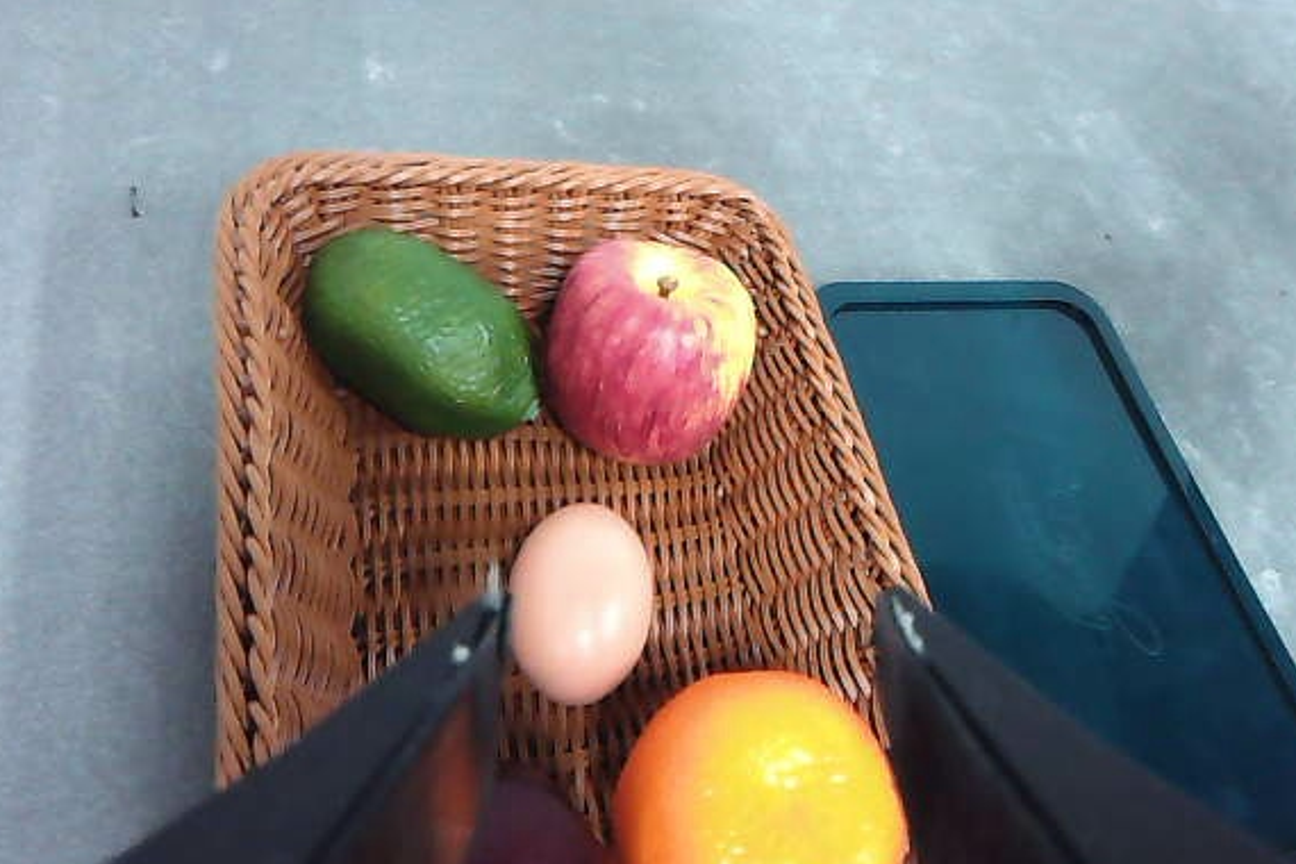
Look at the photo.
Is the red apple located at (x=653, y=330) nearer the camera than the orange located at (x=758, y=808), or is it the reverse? the orange
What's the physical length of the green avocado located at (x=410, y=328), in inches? 3 in
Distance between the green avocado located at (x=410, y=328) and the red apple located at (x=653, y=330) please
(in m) 0.08 m
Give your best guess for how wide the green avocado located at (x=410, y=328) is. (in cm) 5 cm
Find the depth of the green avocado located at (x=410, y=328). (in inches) 13 in
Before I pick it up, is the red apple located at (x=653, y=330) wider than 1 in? yes
